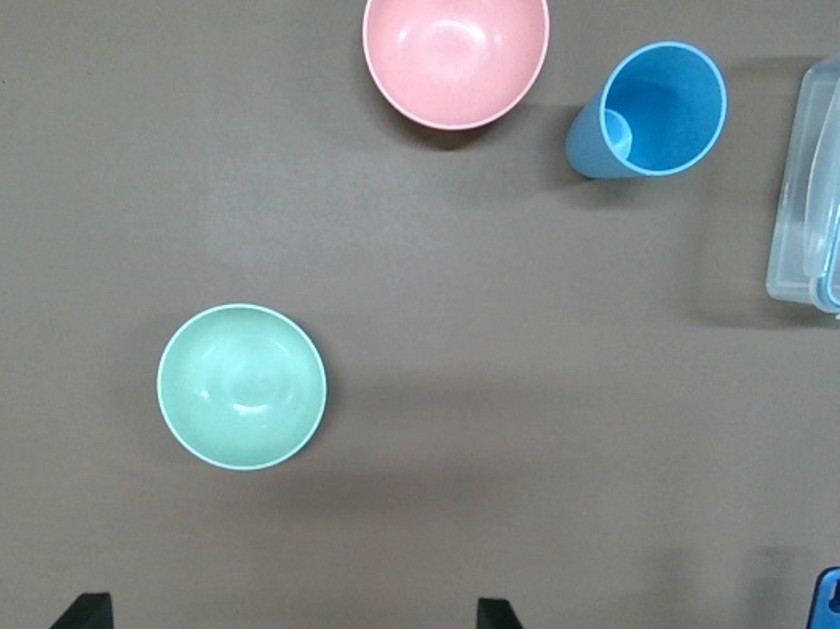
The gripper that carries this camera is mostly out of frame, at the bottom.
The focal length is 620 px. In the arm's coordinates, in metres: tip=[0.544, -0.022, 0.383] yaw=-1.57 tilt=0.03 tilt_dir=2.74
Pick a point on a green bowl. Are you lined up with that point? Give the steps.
Green bowl: pixel (243, 375)
Spot straight below the gripper: (330, 388)
Gap right in the image ≈ -0.076 m
Gap up in the image ≈ 0.012 m
Image right, in the arm's axes = (cos(yaw), sin(yaw)) = (cos(-1.57), sin(-1.57)) = (0.001, -1.000)
Image up, in the arm's axes = (-sin(yaw), cos(yaw)) = (1.000, 0.001)
Move = gap right × image right + gap up × image up = -0.076 × (0.001, -1.000) + 0.012 × (1.000, 0.001) = (0.012, 0.076) m
New position = tip + move = (0.544, -0.022) + (0.012, 0.076) = (0.556, 0.054) m
Length of the move = √(0.012² + 0.076²) = 0.077 m
Lined up (within 0.02 m)? 0.077 ≥ 0.02, so no
